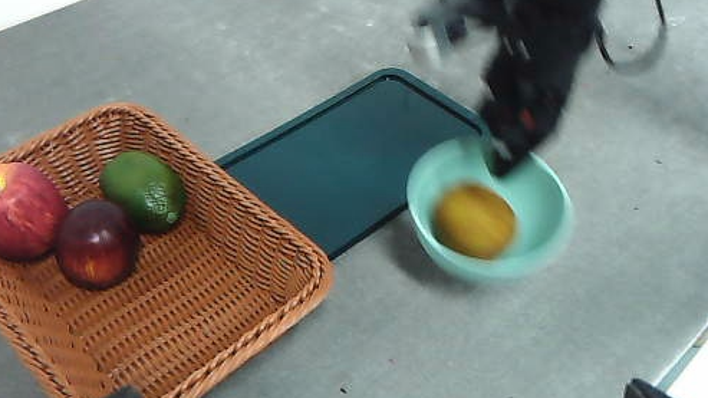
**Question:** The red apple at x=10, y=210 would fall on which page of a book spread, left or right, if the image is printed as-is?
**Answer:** Left

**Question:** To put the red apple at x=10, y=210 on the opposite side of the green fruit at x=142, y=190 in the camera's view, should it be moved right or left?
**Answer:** Right

